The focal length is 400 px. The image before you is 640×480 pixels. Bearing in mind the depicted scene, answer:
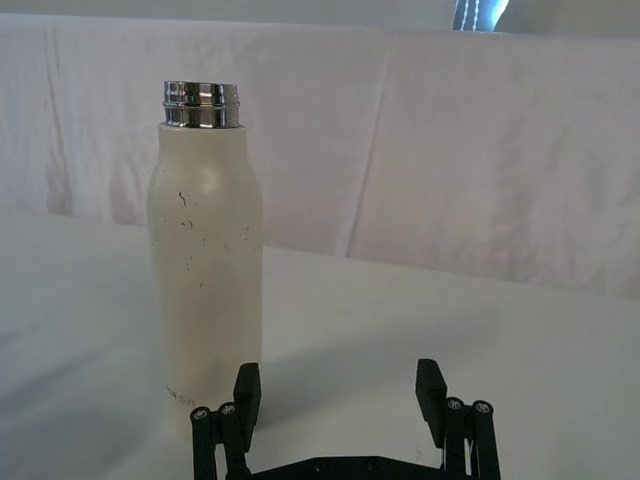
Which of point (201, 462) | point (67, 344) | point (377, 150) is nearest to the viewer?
point (201, 462)

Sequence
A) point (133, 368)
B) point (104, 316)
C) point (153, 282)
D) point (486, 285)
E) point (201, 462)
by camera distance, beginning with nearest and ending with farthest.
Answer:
point (201, 462)
point (133, 368)
point (104, 316)
point (153, 282)
point (486, 285)

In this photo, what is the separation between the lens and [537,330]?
419 millimetres

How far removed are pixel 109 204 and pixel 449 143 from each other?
57.7 centimetres

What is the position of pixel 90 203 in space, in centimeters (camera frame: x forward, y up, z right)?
(70.4, 7.7, -42.0)

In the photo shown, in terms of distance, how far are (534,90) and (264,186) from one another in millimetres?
390

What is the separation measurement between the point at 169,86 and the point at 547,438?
0.340 m

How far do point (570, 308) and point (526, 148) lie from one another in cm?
21.0

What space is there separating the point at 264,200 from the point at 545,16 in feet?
1.798

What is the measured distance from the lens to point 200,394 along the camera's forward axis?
24.6 centimetres

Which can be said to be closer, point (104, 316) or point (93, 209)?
point (104, 316)

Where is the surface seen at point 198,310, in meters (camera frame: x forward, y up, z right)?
(0.227, -0.037, -0.072)

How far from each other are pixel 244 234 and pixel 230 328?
0.059m

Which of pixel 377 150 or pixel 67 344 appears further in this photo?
pixel 377 150

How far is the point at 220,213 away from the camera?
0.212 m

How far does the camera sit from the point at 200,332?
0.760 feet

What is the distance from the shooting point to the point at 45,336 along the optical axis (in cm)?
35.8

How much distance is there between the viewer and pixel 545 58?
0.475m

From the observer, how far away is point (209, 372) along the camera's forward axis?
0.241 m

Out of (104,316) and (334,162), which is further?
(334,162)

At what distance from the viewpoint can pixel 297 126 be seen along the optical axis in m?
0.568

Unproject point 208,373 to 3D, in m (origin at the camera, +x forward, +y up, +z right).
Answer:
(0.241, -0.078, -0.071)

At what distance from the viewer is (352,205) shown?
0.591 metres
